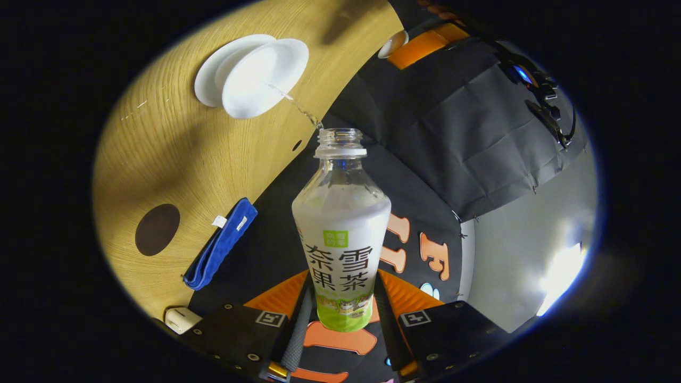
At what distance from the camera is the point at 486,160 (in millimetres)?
756

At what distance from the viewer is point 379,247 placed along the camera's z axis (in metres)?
0.097

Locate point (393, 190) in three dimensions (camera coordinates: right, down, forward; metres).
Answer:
(0.264, -0.034, 0.849)

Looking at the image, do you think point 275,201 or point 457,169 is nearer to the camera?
point 275,201

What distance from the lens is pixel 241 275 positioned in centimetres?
39.1

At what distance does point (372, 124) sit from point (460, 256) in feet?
4.124

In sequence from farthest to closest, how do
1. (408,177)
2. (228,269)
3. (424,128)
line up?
(408,177)
(424,128)
(228,269)

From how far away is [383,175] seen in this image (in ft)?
2.787

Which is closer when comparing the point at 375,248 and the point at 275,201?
the point at 375,248

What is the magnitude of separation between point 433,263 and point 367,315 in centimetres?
90.3

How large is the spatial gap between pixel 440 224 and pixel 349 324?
1.082 m

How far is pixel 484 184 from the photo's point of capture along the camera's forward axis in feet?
2.903

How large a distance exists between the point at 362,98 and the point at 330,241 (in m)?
0.866

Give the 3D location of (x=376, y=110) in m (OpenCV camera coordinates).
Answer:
(0.172, -0.497, 0.758)

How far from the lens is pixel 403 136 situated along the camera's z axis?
32.95 inches

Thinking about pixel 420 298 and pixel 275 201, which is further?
pixel 275 201

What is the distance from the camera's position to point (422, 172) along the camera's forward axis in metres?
0.968

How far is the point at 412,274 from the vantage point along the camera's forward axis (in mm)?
678

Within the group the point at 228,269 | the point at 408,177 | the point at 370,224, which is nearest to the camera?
the point at 370,224

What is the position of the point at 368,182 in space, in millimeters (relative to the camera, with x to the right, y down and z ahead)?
(14, -8, 93)

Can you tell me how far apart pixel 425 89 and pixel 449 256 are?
3.799 feet

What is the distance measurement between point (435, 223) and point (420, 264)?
0.353m

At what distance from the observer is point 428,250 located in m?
0.818
